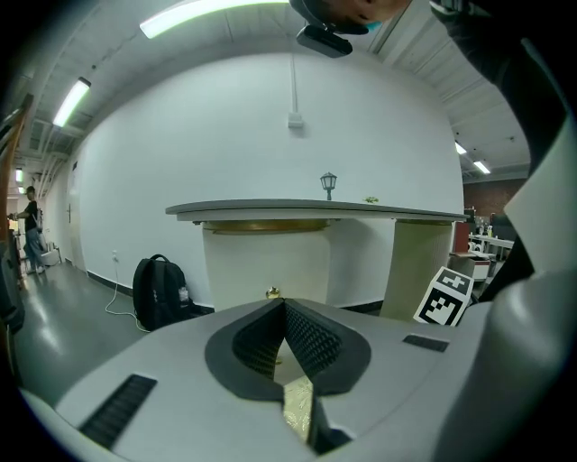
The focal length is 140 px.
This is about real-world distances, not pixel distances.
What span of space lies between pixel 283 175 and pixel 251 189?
19.8 centimetres

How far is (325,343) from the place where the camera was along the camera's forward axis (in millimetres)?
61

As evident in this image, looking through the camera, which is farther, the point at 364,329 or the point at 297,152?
the point at 297,152

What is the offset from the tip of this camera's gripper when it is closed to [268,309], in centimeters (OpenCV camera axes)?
(-2.0, 0.5, -1.8)

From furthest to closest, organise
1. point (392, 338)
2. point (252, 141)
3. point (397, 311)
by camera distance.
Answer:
point (252, 141), point (397, 311), point (392, 338)

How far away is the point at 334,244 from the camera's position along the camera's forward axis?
805 millimetres

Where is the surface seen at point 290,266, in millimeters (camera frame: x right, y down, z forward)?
(11, 73, 267)

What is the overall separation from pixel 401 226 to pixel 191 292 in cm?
132.9

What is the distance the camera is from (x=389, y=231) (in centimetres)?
80.1

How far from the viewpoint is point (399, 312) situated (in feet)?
1.61

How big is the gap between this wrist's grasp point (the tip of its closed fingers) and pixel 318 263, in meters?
0.21

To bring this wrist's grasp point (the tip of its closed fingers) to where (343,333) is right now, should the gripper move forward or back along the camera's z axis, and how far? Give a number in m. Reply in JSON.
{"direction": "back", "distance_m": 0.054}

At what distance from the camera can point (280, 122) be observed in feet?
2.35

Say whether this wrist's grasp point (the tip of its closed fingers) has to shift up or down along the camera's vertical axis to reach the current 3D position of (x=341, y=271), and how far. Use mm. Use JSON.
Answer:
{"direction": "down", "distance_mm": 211}

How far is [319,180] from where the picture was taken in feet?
2.49

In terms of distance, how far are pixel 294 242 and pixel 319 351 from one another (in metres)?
0.20

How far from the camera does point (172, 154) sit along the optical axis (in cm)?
71.5

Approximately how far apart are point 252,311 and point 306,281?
0.22m

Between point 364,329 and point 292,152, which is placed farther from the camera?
point 292,152

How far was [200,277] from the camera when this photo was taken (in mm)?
800

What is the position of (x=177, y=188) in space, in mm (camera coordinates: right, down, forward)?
(-715, -280, 742)

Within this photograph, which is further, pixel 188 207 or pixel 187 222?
pixel 187 222

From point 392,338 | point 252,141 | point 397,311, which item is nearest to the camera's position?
point 392,338

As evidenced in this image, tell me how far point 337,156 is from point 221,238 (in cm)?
81.2

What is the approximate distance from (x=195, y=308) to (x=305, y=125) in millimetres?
1458

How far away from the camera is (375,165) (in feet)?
2.47

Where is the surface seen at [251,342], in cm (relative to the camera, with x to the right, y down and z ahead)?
(-2.0, 6.7, 6.7)
